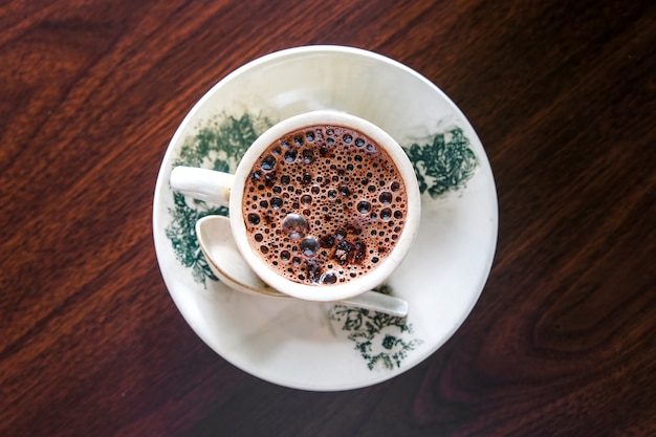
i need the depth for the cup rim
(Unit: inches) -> 16.8
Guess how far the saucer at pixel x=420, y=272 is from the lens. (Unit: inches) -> 18.1
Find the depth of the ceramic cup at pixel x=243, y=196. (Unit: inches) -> 16.8
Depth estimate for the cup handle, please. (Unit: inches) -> 16.5
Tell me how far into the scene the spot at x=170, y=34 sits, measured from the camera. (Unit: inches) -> 19.8
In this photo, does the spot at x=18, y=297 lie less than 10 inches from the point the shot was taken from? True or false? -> false
